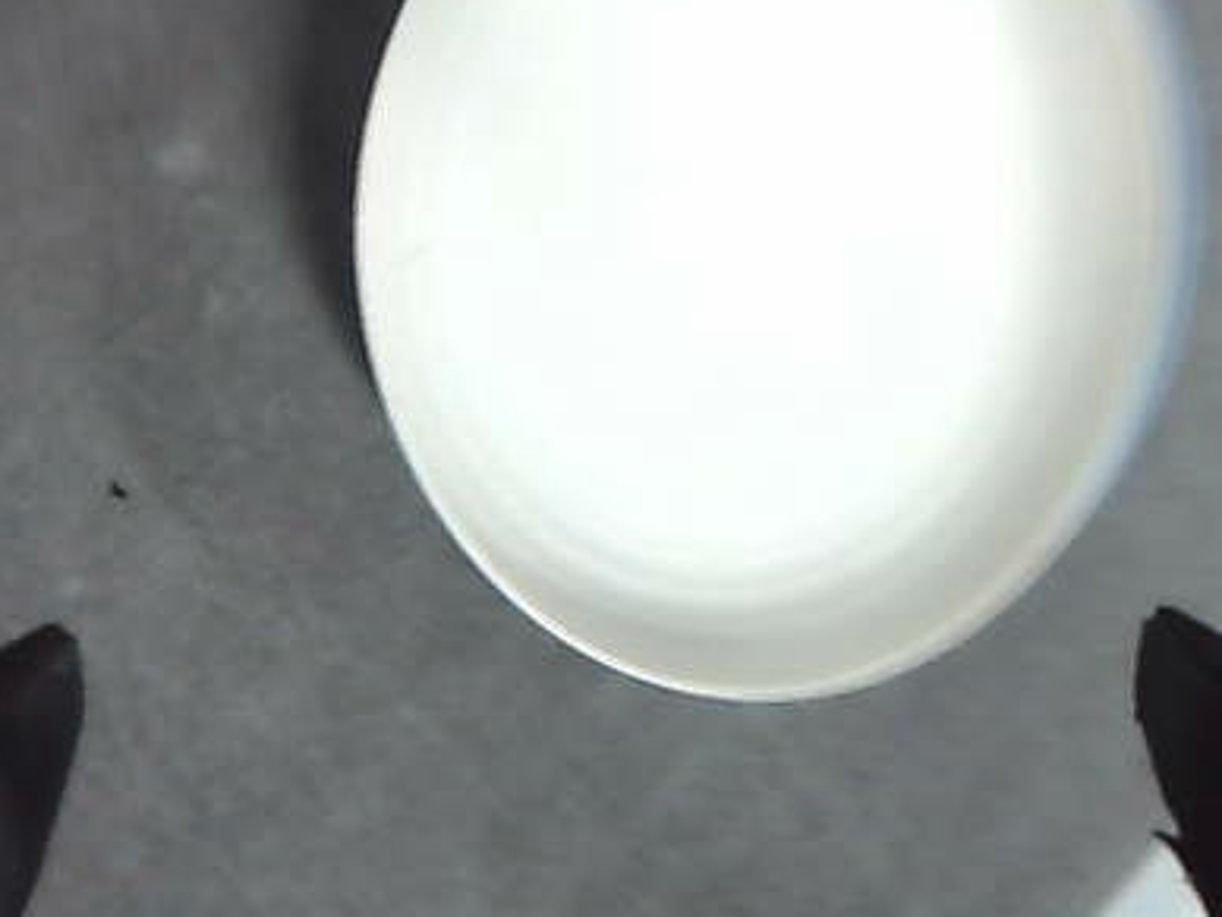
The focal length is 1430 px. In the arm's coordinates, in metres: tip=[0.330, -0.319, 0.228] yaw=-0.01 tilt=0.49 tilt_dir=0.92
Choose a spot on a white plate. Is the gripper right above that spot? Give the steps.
White plate: pixel (776, 219)
Going straight down, the gripper lands at: (345, 476)
Gap right in the picture ~ 0.100 m
Gap up in the picture ~ 0.059 m
Picture right, in the arm's axes = (cos(yaw), sin(yaw)) = (cos(-0.01), sin(-0.01)) = (1.000, -0.010)
Picture up, in the arm's axes = (-sin(yaw), cos(yaw)) = (0.010, 1.000)
Move = gap right * picture right + gap up * picture up = 0.100 * (1.000, -0.010) + 0.059 * (0.010, 1.000) = (0.101, 0.058) m
Target = tip + move = (0.330, -0.319) + (0.101, 0.058) = (0.431, -0.261) m
Length of the move = sqrt(0.101**2 + 0.058**2) = 0.116 m
Lined up (within 0.02 m)? 0.116 >= 0.02, so no
